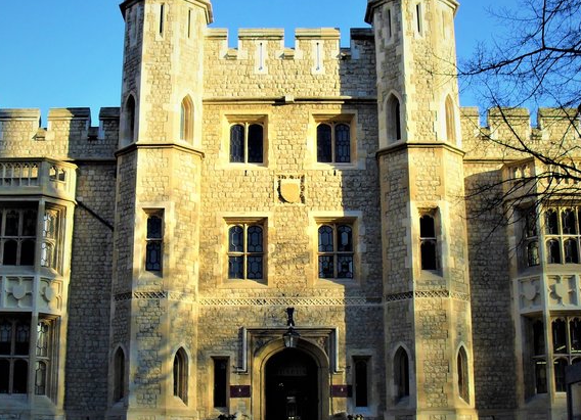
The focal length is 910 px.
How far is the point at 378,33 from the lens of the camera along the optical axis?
74.1 ft

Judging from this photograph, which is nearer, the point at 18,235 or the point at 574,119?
the point at 574,119

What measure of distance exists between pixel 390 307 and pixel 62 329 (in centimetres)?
765

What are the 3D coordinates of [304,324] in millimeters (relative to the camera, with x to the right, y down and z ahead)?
(320, 2658, 21051)

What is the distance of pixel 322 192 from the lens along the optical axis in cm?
2194

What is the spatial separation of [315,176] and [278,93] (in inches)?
91.0

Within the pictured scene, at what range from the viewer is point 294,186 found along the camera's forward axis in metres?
21.9

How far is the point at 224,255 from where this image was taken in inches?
854

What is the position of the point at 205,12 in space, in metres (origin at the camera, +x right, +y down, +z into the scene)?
(-2.17, -5.02, 23.05)

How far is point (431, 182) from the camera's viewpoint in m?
21.0

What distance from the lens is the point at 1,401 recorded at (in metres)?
20.6

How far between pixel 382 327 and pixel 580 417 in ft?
31.9

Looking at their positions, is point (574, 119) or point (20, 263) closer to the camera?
point (574, 119)

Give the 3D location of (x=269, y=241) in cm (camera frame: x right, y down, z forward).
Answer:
(-50, 75, 2156)

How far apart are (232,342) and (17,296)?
5078 mm

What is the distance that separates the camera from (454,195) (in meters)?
21.2

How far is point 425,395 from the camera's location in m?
19.6

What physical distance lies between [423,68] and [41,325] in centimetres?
1074

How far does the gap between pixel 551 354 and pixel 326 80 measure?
8481 millimetres

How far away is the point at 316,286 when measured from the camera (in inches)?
842
